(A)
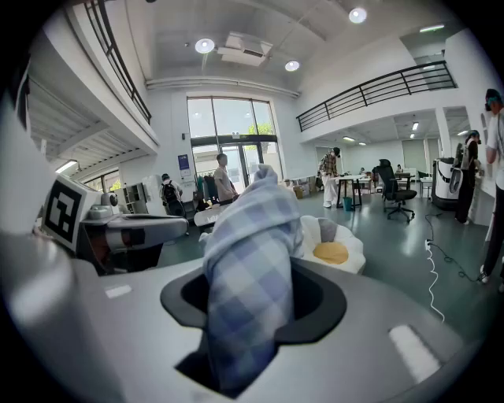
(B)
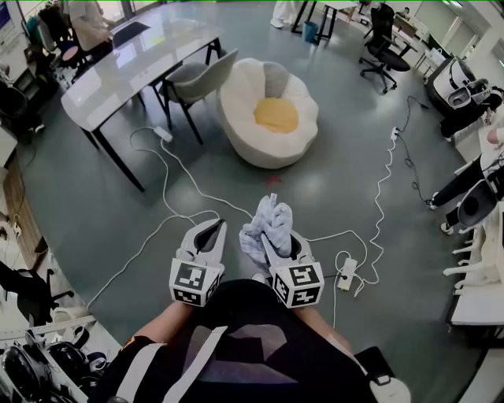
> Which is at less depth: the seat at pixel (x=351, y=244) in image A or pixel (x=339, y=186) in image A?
The seat at pixel (x=351, y=244) in image A
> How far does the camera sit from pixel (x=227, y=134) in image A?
Around 12.6 feet
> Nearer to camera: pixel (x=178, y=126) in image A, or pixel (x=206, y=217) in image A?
Pixel (x=206, y=217) in image A
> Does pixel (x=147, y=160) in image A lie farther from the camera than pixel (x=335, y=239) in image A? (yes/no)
Yes
